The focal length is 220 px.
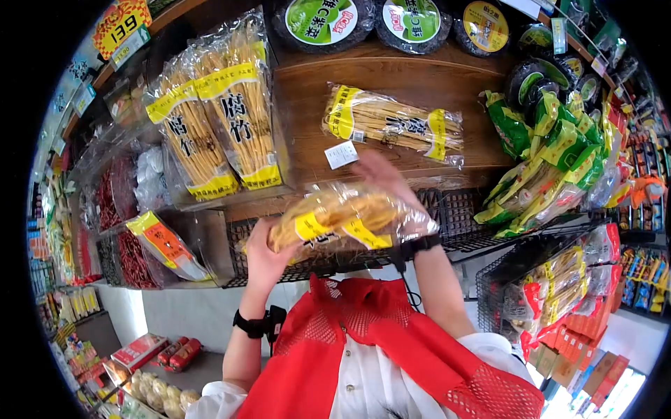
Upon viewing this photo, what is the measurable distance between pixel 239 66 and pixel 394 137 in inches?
15.01

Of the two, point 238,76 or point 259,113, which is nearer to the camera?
point 238,76

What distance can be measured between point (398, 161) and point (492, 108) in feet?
1.290

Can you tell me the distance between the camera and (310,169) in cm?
53.3

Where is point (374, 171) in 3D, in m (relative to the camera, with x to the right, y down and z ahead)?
(0.037, -0.108, 0.421)

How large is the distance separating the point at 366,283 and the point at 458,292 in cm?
26.8

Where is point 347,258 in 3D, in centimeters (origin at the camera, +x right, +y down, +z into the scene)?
(-2.6, 10.5, 67.6)

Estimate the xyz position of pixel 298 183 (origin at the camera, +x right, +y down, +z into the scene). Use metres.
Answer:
(-0.149, -0.107, 0.544)

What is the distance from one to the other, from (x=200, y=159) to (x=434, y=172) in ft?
2.255

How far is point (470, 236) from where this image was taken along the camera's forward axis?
707mm

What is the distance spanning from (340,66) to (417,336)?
0.552m

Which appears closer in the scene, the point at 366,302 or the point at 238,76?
the point at 238,76

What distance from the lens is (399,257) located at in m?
0.372

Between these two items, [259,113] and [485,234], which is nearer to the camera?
[259,113]

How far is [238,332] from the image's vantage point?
28.8 cm

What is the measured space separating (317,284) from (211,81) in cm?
52.0

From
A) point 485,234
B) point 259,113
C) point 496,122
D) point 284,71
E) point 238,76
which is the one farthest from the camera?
point 485,234

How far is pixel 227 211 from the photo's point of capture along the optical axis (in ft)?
2.168

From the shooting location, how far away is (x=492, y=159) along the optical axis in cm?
56.6

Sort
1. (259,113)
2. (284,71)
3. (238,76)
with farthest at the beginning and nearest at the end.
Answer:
(284,71) > (259,113) > (238,76)

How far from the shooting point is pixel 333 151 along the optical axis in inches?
20.54

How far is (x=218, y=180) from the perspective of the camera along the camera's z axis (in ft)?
1.438

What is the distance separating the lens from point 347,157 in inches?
20.74
